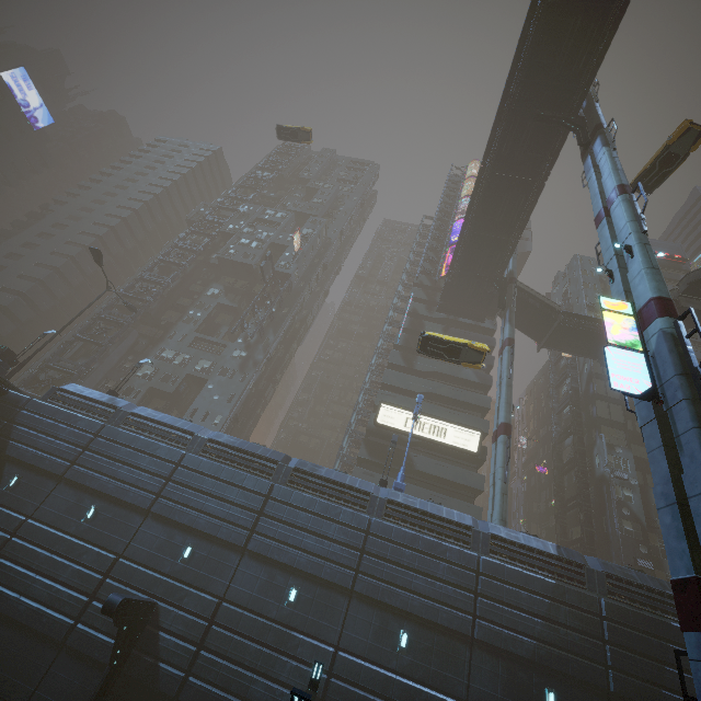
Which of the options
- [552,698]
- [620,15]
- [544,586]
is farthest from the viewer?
[620,15]

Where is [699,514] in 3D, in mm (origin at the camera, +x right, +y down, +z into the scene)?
(8709, 4088, 8750)

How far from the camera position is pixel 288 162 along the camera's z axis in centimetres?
7338

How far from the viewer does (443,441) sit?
3484cm

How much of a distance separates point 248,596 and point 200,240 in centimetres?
5330

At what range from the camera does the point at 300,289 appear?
5231 centimetres

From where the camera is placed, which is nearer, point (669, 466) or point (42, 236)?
point (669, 466)

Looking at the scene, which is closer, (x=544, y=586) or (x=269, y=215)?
(x=544, y=586)

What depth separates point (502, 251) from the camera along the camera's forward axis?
120 feet

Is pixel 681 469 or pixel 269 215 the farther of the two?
pixel 269 215

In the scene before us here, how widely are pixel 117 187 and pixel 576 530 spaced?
9179 cm

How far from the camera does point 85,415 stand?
2356cm

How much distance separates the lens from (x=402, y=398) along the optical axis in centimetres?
3809

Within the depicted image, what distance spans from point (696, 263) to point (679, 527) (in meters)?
87.9

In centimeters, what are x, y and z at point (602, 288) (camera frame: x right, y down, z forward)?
(3737, -916, 5188)

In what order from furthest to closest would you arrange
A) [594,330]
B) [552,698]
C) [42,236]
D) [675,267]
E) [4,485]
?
[42,236]
[675,267]
[594,330]
[4,485]
[552,698]

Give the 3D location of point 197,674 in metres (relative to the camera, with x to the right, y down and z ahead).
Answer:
(-6.76, 14.33, 15.52)

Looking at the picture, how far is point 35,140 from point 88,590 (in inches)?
3738

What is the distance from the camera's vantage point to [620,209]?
56.0 feet

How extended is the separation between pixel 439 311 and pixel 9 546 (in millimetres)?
42189

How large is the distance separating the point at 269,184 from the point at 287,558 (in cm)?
7095

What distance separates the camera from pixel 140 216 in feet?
216

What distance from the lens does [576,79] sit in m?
25.2
